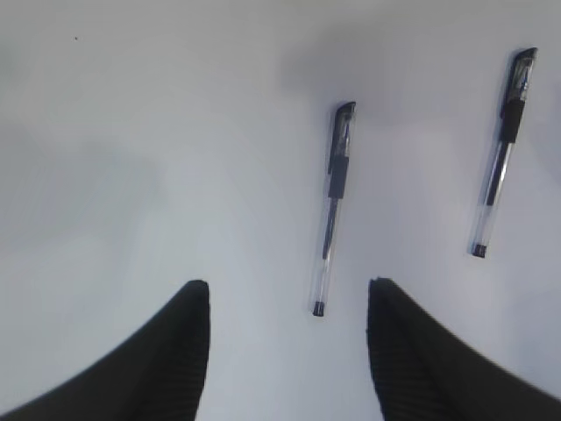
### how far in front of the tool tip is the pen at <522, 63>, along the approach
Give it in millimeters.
215 mm.

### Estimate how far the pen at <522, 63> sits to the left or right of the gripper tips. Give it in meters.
0.164 m to the right.

